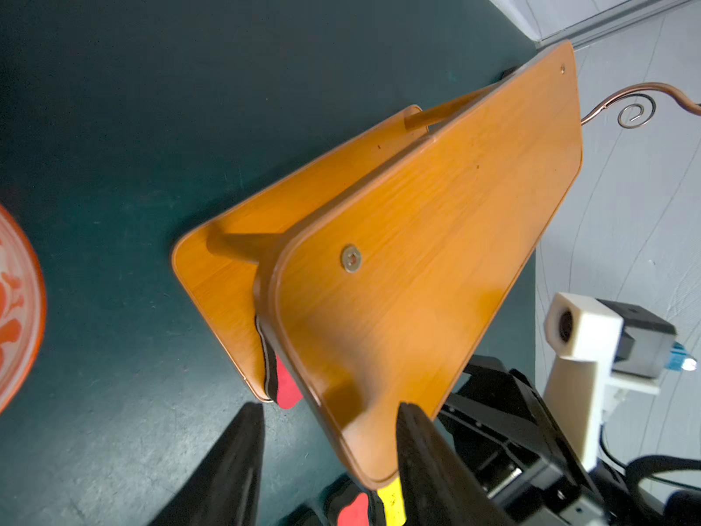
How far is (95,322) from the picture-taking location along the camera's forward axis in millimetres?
158

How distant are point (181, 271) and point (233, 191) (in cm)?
6.4

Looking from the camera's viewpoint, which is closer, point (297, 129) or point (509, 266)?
point (509, 266)

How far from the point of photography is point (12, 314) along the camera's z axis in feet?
0.367

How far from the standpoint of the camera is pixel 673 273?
0.514 m

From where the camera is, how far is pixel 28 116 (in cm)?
13.5

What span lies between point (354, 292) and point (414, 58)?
13.35 inches

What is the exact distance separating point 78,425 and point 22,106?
160 mm

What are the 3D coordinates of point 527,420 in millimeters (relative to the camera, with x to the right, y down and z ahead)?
(108, 90, 191)

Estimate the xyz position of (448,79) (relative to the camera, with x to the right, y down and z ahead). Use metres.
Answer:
(0.124, -0.219, 0.379)

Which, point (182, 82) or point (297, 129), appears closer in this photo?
point (182, 82)

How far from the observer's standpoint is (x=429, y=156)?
0.371 feet

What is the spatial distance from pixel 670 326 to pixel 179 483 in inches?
11.75

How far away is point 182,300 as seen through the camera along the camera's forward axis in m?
0.187

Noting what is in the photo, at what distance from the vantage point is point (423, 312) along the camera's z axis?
116 mm

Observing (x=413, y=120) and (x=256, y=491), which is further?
(x=413, y=120)

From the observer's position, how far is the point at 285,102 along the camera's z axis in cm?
22.9

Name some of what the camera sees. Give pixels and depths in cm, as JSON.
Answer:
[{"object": "top board", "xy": [415, 250], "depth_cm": 11.1}]
